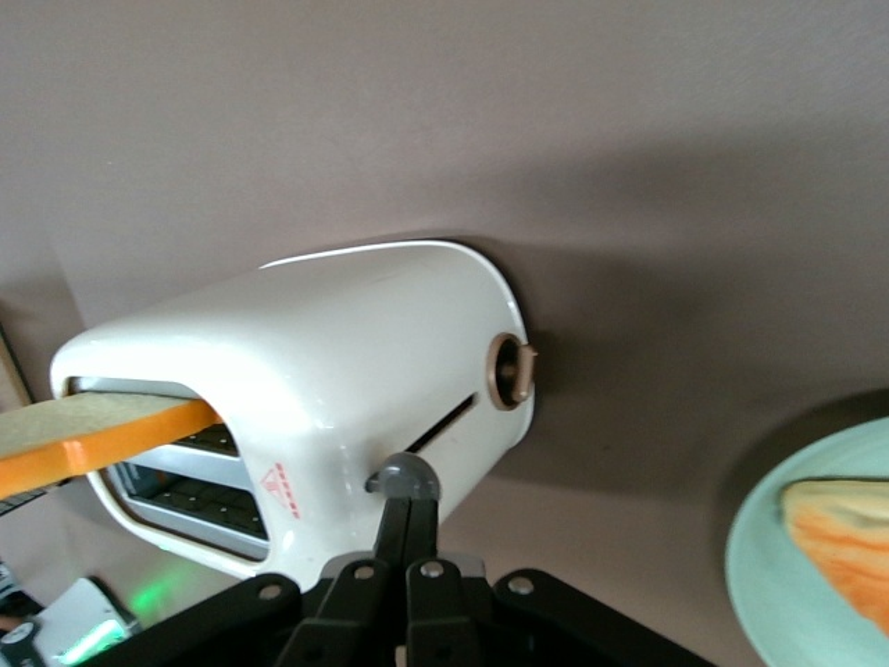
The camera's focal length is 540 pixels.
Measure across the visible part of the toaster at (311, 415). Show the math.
True size ≈ 25.8 cm
Edges: (97, 494), (526, 338)
Size in pixels = √((526 - 97)² + (494 - 338)²) = 456 px
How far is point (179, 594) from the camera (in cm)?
74.5
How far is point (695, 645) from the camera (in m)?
0.322
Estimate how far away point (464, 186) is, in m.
0.300
